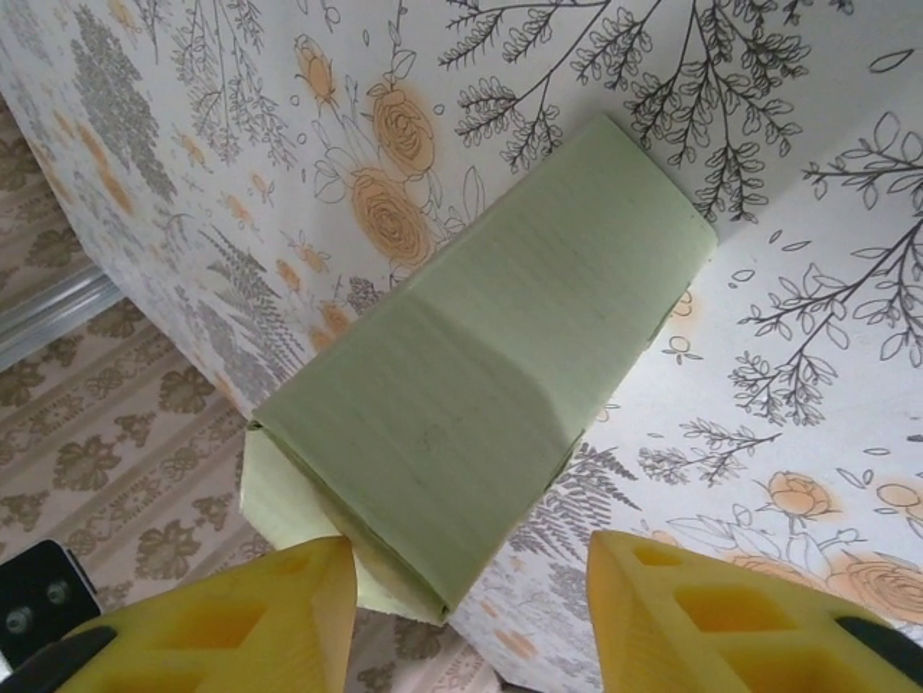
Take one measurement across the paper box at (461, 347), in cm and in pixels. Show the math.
Actual span ≈ 4.0 cm
Edge pixels: (391, 293), (578, 438)
Span in pixels = √((578 - 391)² + (438 - 293)²) = 237 px
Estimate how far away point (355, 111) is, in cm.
18.5
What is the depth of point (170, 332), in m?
0.63
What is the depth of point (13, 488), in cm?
62.6
